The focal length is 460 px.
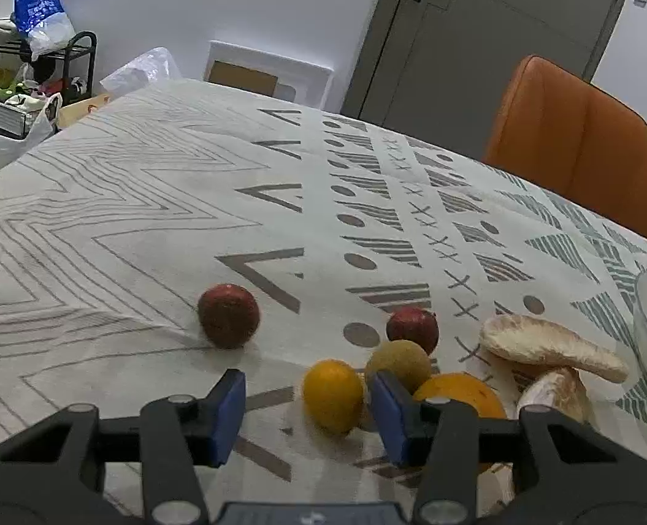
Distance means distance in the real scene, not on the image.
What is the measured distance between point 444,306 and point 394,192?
0.136 meters

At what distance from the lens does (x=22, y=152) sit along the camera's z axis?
1264mm

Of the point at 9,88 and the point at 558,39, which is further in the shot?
the point at 558,39

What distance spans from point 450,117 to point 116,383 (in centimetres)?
170.2

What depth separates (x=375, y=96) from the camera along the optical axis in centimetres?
161.2

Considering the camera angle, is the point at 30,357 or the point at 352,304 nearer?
the point at 30,357

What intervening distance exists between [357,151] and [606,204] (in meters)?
0.650

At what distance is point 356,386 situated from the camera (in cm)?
16.2

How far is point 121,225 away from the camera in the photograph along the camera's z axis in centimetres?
21.9

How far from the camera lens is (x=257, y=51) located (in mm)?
1502

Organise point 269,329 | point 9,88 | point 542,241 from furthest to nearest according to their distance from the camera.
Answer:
point 9,88
point 542,241
point 269,329

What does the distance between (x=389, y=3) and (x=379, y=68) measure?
0.829 ft

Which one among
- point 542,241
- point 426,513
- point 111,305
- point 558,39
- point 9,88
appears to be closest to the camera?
point 426,513

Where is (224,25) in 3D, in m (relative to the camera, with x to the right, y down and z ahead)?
(-0.355, -0.865, 1.473)

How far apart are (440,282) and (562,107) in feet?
2.105

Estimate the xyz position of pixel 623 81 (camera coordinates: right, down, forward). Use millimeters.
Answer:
(1094, -662, 1303)

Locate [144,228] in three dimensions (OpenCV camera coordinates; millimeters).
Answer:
(-92, -18, 222)

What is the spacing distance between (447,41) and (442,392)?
5.345 ft

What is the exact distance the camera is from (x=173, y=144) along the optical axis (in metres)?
0.319

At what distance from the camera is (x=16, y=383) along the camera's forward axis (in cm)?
13.4

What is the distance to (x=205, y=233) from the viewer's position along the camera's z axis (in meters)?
0.234

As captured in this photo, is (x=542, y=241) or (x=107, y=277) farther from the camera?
(x=542, y=241)

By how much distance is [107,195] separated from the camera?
0.783 feet
